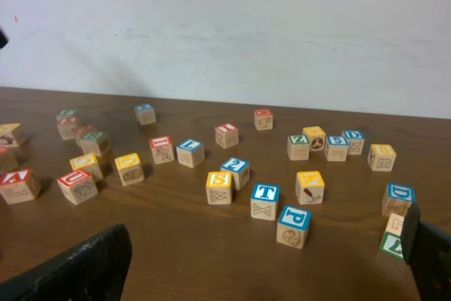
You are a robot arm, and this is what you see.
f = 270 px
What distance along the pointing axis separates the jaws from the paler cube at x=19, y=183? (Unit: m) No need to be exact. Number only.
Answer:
0.21
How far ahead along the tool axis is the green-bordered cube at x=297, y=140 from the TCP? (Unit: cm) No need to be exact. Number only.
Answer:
32
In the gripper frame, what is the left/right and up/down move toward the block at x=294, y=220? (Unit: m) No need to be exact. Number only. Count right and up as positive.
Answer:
0.03, -0.11
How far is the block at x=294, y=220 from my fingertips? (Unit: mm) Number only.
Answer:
193
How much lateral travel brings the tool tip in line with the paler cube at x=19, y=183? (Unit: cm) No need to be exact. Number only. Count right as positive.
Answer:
-30
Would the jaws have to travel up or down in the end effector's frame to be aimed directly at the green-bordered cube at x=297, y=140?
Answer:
down
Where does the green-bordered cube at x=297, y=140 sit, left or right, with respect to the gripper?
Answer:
right
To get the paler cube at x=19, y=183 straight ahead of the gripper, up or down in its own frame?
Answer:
down
